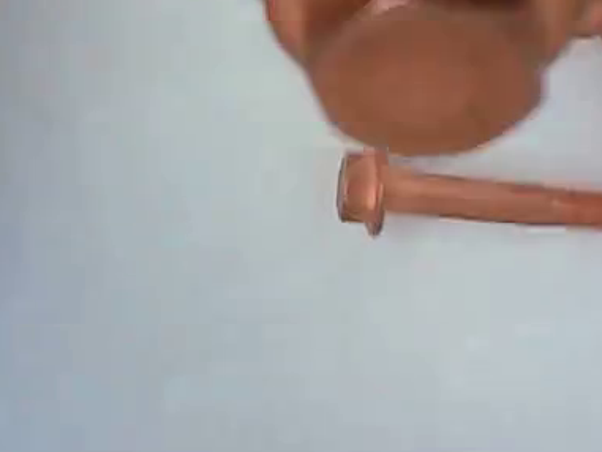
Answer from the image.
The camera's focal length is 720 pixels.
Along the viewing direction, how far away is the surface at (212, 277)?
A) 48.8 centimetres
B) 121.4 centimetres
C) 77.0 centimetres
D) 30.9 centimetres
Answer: D
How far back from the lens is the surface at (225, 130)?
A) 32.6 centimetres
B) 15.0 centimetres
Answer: A
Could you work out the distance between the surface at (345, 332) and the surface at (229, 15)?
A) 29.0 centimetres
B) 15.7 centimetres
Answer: B
